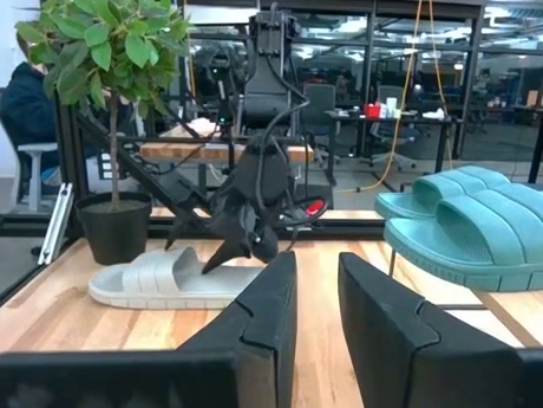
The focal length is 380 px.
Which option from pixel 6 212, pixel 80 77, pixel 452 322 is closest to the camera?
pixel 452 322

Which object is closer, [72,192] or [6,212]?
[72,192]

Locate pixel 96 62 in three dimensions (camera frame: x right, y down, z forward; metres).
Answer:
(-0.209, -0.170, 0.467)

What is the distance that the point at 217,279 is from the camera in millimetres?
546

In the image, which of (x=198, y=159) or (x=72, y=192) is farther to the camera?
(x=198, y=159)

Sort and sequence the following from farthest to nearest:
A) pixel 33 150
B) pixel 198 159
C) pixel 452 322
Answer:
1. pixel 33 150
2. pixel 198 159
3. pixel 452 322

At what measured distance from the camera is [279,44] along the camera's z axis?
56.0 centimetres

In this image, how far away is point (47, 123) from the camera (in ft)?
7.007

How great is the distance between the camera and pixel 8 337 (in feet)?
1.542

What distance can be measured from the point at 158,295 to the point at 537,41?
5378 mm

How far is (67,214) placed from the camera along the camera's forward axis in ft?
2.327

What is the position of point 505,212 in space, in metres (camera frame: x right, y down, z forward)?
(0.192, 0.007, 0.303)

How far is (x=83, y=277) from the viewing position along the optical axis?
24.18 inches

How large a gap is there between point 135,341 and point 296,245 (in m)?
0.354

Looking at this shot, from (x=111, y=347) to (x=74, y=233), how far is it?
0.356 m

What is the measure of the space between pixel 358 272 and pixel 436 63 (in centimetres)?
512.4

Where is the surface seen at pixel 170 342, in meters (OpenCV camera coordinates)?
(-0.120, 0.165, 0.465)

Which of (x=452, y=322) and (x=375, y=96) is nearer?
(x=452, y=322)

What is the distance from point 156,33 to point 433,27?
4798mm

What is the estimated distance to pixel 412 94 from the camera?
15.003 feet

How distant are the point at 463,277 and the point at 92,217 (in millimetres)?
541

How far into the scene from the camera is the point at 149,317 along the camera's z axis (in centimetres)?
51.2

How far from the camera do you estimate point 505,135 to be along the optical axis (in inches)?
176.41
